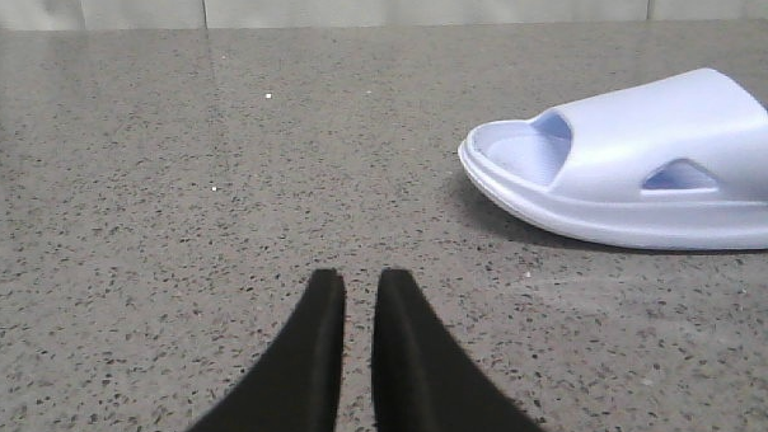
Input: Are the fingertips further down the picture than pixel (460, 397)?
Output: No
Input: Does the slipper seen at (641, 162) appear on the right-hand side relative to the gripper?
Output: Yes
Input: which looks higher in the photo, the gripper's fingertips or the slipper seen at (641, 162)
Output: The slipper seen at (641, 162)
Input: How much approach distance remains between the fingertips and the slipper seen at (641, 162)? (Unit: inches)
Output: Approx. 5.7 inches
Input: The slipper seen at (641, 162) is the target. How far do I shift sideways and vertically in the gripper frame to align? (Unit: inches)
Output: Right by 4.7 inches, down by 1.2 inches
